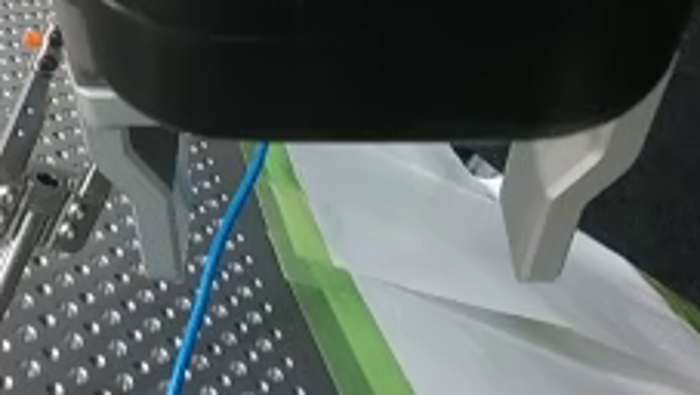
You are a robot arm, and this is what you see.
- Estimate the camera's range to the spot at pixel (331, 294). Use centimetres.
- around 52.9 centimetres
- How far away does the spot at pixel (420, 236) sit from the point where this was shot? Use centimetres.
- around 68.2 centimetres
- Give the depth of the spot at pixel (300, 347) relative to the camera. Use centimetres.
- around 47.0 centimetres
- Given the spot at pixel (146, 282) and the spot at pixel (75, 211), return the one closer to the camera.
- the spot at pixel (75, 211)
